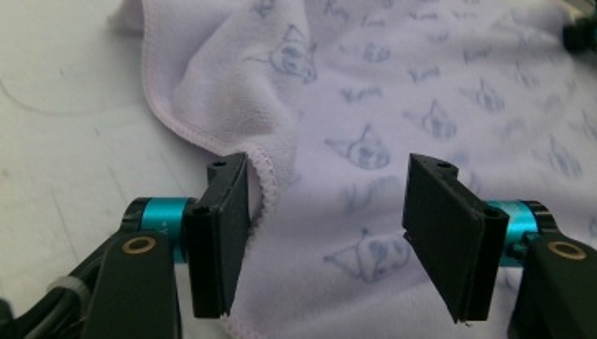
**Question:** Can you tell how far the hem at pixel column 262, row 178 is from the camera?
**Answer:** about 10.0 cm

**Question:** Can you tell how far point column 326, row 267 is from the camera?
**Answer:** about 10.7 cm

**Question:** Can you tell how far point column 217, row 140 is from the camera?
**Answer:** about 12.9 cm

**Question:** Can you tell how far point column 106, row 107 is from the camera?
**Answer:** about 15.0 cm

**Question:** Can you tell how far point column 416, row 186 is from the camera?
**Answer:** about 9.4 cm

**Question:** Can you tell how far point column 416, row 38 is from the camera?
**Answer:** about 22.6 cm

